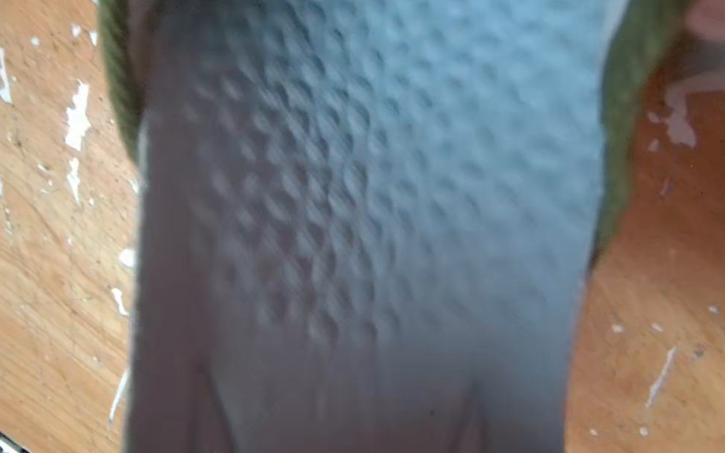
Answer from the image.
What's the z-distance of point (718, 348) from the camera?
Close to 150mm.

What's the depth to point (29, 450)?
Roughly 205mm.

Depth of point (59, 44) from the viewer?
Maybe 157mm.

